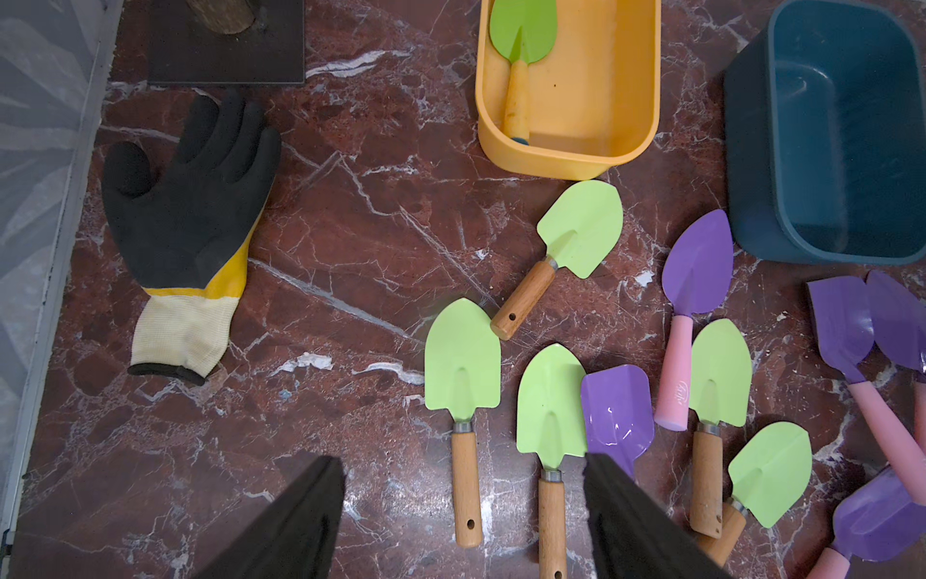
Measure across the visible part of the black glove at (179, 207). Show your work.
Physical span ≈ 23.4 cm
Opposite edges: (134, 373), (209, 98)
Span in pixels = √((209 − 134)² + (373 − 98)²) = 285 px
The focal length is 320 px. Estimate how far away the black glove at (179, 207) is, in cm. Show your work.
Depth = focal length × physical span ÷ span in pixels = 320 × 23.4 ÷ 285 = 26.3 cm
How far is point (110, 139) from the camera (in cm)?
30.3
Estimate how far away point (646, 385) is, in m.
0.300
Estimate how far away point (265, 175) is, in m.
0.282
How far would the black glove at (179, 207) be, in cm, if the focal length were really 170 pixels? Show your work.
Depth = focal length × physical span ÷ span in pixels = 170 × 23.4 ÷ 285 = 14.0 cm
